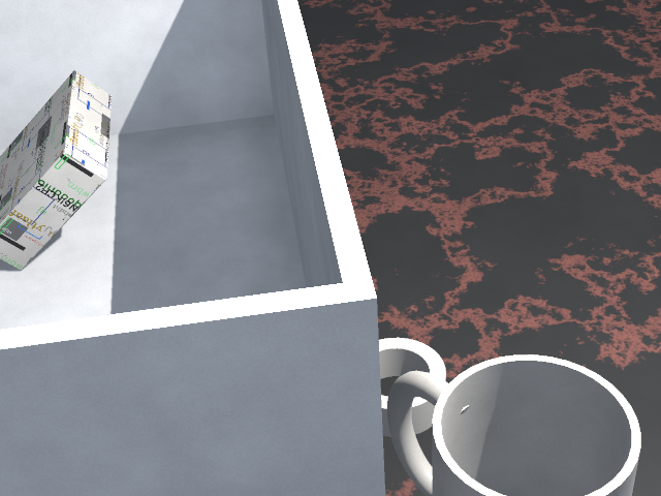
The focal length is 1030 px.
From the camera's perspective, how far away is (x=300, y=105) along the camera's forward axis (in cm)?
40.3

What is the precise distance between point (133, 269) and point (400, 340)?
171 millimetres

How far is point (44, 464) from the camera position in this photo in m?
0.326

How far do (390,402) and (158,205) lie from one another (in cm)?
27.1

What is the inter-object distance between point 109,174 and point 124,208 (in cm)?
4.2

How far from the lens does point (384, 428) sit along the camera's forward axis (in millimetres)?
479

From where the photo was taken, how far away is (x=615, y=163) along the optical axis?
0.645 meters

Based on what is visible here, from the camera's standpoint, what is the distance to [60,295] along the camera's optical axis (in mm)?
573

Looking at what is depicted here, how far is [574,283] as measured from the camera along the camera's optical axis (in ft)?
1.835

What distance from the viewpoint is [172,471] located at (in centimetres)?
33.6

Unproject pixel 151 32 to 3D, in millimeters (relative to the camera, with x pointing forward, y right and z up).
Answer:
(661, -115, 138)

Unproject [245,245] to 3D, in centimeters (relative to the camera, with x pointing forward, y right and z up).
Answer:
(59.8, -4.9, 0.1)

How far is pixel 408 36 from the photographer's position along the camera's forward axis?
2.609 feet

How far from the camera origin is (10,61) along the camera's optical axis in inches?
25.98

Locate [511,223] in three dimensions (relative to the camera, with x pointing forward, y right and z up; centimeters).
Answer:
(60.4, 10.5, 1.4)

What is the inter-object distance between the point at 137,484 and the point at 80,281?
26.3 cm

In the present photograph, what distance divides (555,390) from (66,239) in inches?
13.25
